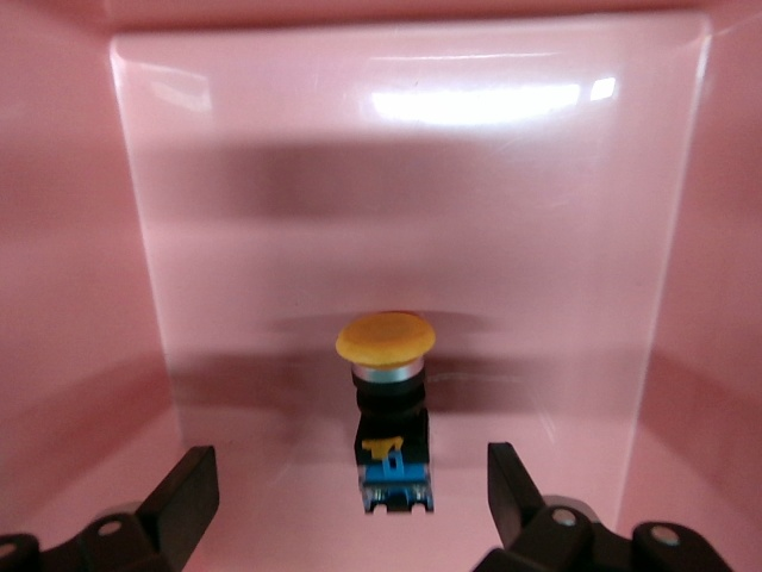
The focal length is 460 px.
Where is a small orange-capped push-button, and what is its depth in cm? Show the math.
Pixel: (382, 340)
Edges: (337, 340), (433, 340)
Apparent span = 433 − 337 = 96 px
Actual span ≈ 3.9 cm
Distance from the camera = focal length × actual span / apparent span = 460 × 3.9 / 96 = 18.7 cm
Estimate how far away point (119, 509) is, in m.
0.19
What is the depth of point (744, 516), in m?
0.14
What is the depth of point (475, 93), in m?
0.17
